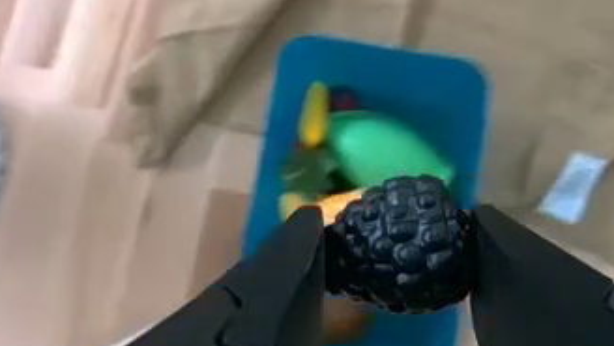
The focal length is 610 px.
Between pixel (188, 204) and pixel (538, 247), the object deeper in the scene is pixel (188, 204).
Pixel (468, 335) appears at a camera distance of 0.391 m.
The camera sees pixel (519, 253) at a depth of 0.084 m.
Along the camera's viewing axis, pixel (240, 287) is 0.075 m out.
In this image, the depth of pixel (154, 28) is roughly 0.449 m.
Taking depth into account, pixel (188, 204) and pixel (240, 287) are 0.357 m apart.
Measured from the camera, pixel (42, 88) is 0.449 m away.
